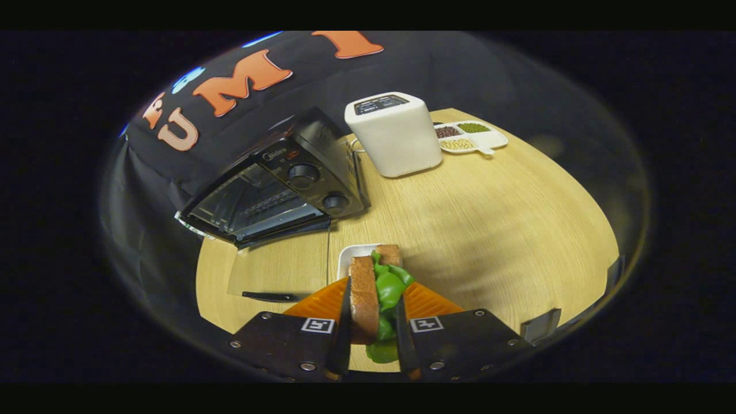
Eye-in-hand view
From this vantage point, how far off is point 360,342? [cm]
8.9 cm
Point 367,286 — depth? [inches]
4.3 in
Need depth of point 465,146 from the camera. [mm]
278 mm
